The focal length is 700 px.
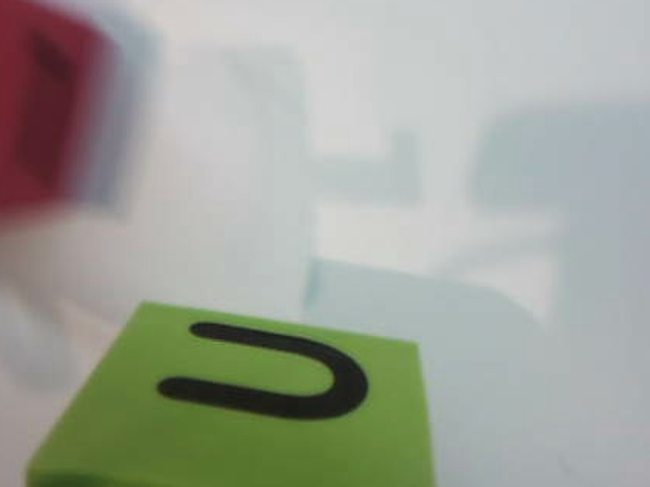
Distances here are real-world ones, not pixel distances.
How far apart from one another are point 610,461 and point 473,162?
0.290 feet

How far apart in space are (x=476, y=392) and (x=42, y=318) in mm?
123

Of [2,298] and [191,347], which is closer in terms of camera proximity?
[191,347]

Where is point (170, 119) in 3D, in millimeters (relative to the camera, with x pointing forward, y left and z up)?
(183, 41, 33)

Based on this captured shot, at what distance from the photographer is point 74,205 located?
19.0 centimetres

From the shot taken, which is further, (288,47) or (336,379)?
(288,47)

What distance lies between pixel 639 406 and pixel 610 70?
87 millimetres

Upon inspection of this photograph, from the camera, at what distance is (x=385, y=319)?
0.619ft

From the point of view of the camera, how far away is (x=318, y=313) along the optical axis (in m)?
0.19

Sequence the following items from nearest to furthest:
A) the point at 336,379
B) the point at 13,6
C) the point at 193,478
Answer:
the point at 193,478 < the point at 336,379 < the point at 13,6

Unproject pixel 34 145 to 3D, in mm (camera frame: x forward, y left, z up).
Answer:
(163, 68, 23)

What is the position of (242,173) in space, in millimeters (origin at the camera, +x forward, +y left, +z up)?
(184, 22, 19)

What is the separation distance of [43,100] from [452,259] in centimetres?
10.8

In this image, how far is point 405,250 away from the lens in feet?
0.60

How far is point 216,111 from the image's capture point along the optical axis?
0.18m

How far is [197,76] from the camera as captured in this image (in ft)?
0.59

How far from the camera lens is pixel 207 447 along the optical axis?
7.9 centimetres

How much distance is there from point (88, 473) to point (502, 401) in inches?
5.47

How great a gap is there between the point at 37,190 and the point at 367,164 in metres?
0.08

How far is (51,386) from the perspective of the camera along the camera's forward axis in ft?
0.66

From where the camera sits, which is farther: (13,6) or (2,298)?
(2,298)

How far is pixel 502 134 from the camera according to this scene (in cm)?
17.6

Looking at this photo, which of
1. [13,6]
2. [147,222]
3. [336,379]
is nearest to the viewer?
[336,379]
